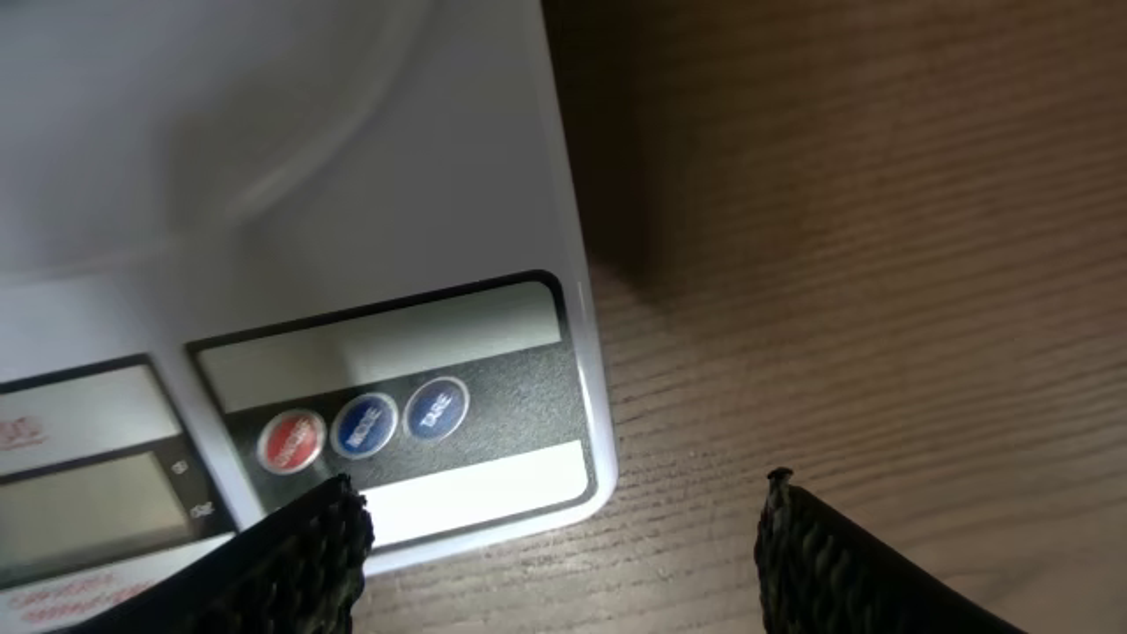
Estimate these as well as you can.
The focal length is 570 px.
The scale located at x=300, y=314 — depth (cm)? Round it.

10 cm

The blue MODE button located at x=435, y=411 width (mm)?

15 mm

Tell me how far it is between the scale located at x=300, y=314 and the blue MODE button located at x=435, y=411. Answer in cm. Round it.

3 cm

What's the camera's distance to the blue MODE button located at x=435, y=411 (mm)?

113 mm

